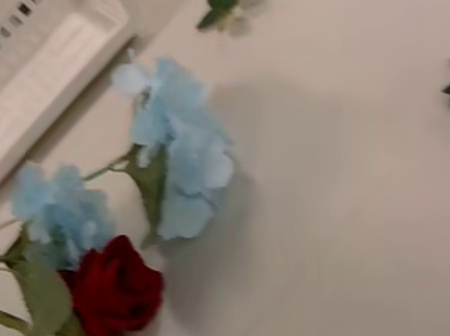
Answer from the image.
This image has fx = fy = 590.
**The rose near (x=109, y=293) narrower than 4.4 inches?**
yes

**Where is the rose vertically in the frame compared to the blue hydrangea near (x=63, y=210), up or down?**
down

